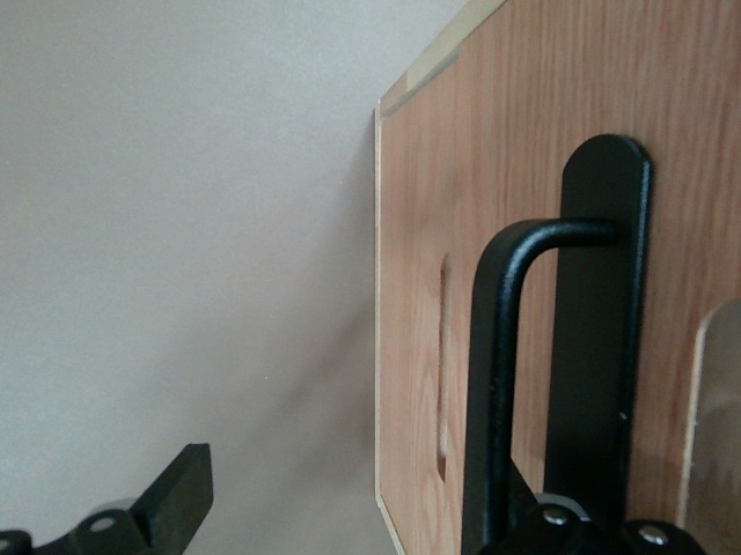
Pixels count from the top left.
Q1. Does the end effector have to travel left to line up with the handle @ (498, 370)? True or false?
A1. False

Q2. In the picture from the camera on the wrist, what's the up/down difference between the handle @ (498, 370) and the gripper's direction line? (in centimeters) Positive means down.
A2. -4.2

